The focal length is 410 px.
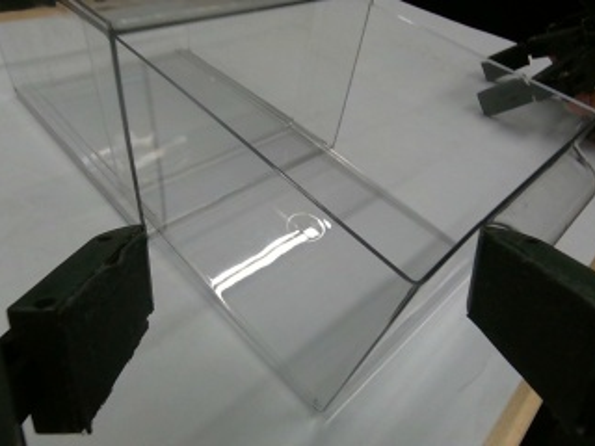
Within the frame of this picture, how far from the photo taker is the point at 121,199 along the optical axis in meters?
0.229

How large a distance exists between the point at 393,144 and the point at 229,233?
13.4 cm

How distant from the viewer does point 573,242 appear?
0.273 metres

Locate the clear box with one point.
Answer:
(296, 231)

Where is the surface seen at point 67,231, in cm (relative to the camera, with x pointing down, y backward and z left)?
(0.5, -21.0, 12.4)

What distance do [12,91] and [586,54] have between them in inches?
17.36

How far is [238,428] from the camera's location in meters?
0.157

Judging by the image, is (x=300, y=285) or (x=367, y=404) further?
(x=300, y=285)

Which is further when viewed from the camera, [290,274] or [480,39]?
[480,39]

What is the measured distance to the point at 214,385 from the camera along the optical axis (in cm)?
16.7

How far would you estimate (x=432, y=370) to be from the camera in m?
0.189

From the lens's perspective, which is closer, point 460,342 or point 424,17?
point 460,342

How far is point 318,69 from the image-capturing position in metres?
0.264

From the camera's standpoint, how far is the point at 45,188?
22.8 centimetres

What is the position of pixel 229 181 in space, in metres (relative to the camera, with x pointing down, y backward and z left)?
(-0.027, -0.258, 0.044)

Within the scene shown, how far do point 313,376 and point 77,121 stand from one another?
0.180m

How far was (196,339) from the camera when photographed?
0.180 meters

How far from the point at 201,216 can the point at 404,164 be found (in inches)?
5.85
